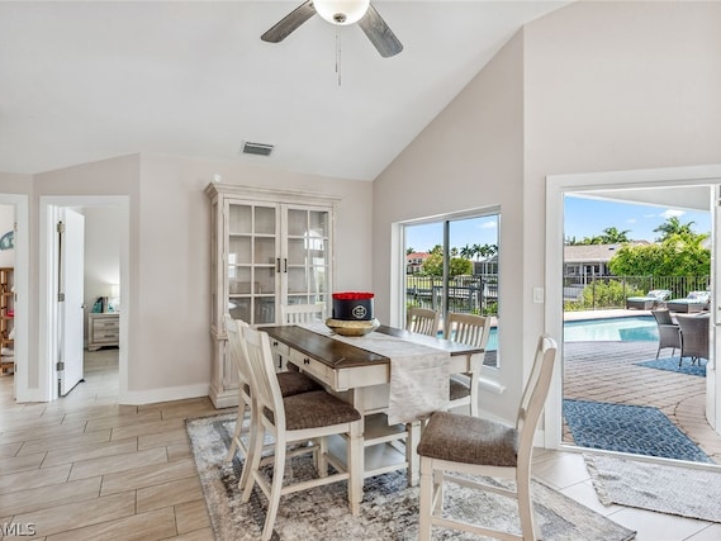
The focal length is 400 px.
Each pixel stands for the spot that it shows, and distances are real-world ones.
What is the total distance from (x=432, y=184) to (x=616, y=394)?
2.86 m

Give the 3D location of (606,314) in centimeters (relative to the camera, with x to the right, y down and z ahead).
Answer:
(350, 63, 580)

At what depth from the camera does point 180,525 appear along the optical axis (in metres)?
2.01

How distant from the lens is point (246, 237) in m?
3.85

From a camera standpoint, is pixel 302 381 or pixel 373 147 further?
pixel 373 147

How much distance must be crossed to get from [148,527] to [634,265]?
19.0ft

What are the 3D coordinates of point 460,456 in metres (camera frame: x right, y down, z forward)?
(0.42, 0.79, 1.70)

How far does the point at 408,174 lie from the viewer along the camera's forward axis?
4237mm

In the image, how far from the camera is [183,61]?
281 centimetres

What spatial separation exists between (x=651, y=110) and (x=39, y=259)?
5.13m

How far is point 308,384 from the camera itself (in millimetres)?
2590

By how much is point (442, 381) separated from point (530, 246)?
1.36 meters

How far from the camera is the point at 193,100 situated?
3.23 meters

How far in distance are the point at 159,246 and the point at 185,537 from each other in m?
2.63

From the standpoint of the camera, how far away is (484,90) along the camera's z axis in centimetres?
325

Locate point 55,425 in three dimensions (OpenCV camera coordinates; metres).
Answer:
(-2.51, 1.27, 3.24)

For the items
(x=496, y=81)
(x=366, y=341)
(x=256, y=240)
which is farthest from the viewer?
(x=256, y=240)

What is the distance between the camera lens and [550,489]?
2.36 meters

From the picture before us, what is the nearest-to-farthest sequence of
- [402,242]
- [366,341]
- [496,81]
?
[366,341] < [496,81] < [402,242]

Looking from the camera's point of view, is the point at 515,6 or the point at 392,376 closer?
the point at 392,376

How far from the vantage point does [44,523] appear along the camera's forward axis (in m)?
1.99

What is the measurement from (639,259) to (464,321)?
144 inches

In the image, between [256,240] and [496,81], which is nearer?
[496,81]
